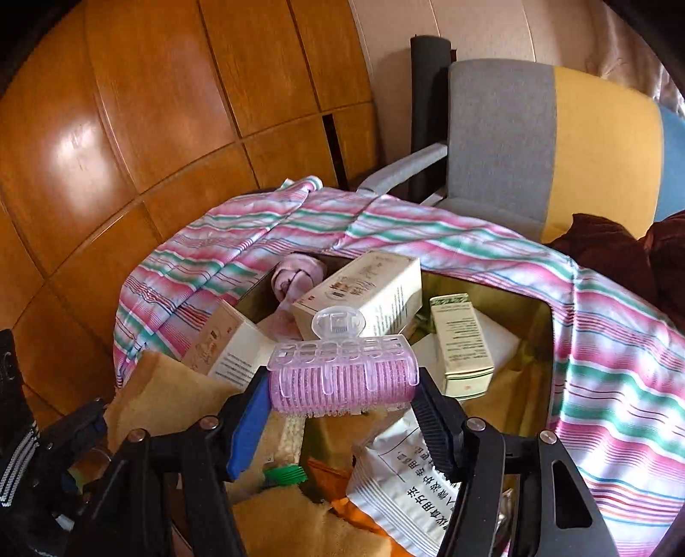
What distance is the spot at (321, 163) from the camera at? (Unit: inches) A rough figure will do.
39 in
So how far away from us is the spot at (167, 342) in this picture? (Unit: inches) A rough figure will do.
12 in
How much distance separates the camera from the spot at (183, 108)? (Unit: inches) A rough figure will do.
21 in
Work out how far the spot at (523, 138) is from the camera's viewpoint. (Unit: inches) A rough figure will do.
21 in
